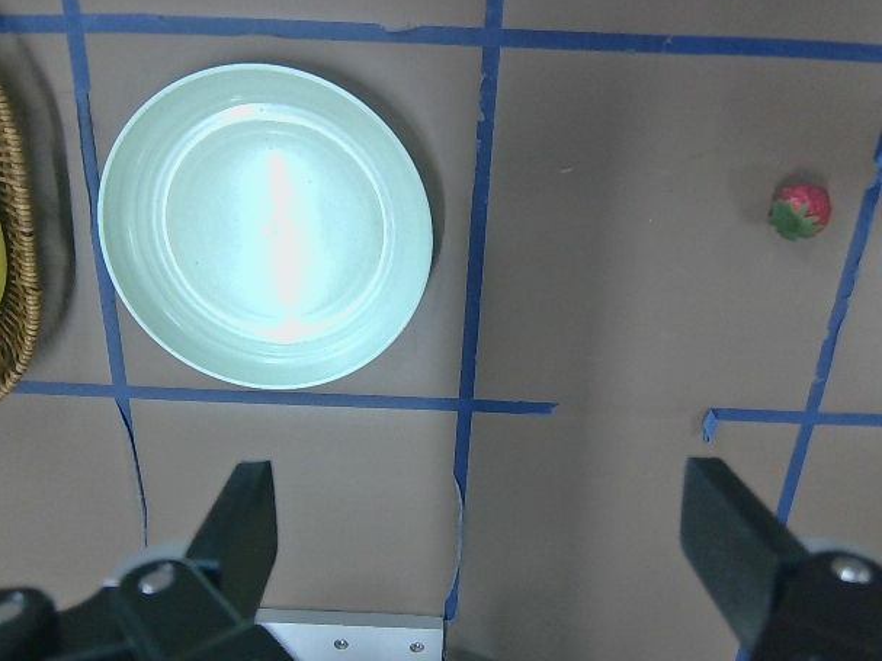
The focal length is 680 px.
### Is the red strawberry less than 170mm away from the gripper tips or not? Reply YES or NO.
NO

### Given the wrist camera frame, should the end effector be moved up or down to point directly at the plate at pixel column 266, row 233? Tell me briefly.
Up from the camera's view.

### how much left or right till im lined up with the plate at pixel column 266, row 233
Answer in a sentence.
My estimate is 117mm to the left.

